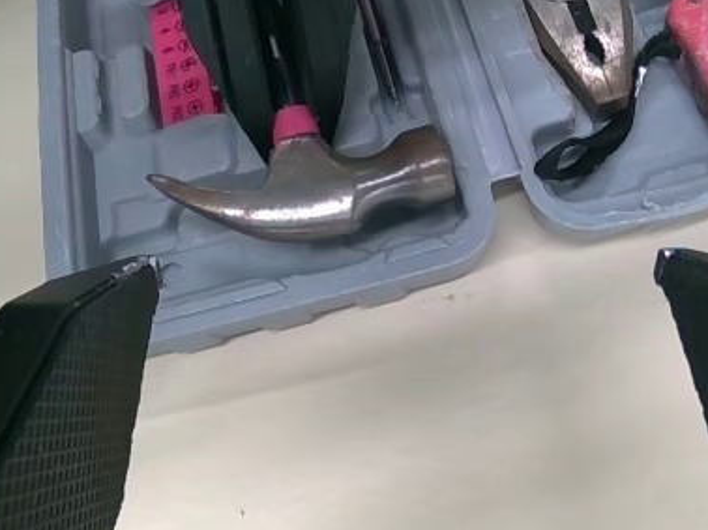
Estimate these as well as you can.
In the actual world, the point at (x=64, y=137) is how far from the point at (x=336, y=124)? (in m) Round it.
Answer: 0.08
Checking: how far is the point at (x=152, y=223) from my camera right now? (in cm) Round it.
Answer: 20
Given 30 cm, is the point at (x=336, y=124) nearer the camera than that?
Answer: Yep
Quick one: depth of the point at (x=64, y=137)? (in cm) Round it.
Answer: 21
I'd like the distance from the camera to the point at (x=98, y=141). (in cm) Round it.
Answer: 22
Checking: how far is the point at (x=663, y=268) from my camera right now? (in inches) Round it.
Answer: 4
